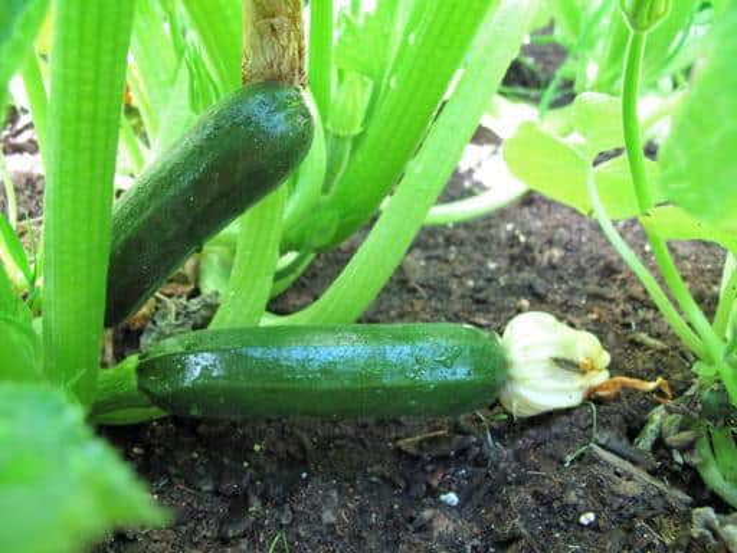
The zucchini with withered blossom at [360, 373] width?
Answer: 44 mm
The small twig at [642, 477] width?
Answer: 5 mm
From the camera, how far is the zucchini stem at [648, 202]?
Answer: 643 mm
